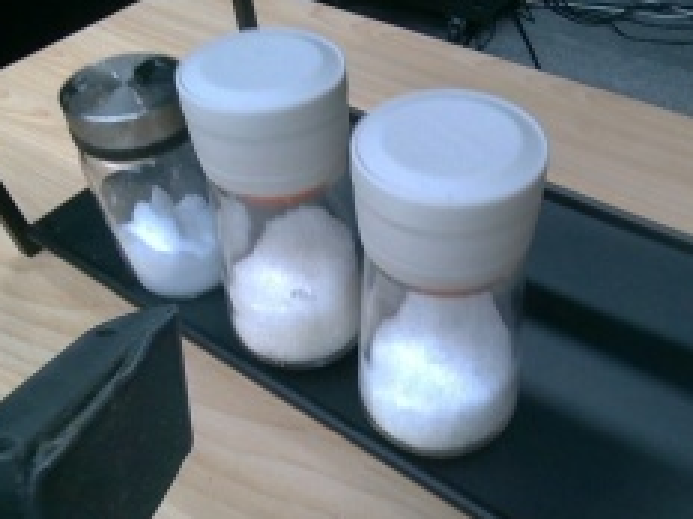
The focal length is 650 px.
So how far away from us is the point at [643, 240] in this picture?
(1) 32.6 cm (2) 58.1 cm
(1) 32.6 cm
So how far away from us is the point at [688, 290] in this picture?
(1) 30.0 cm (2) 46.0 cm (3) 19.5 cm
(1) 30.0 cm
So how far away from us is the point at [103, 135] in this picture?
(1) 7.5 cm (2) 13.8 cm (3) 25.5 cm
(3) 25.5 cm
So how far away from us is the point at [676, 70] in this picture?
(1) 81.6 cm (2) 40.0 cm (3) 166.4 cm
(3) 166.4 cm
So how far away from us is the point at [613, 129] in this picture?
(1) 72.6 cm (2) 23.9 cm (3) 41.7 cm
(3) 41.7 cm
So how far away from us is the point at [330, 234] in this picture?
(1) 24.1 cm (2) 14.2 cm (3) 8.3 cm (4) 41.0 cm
(1) 24.1 cm
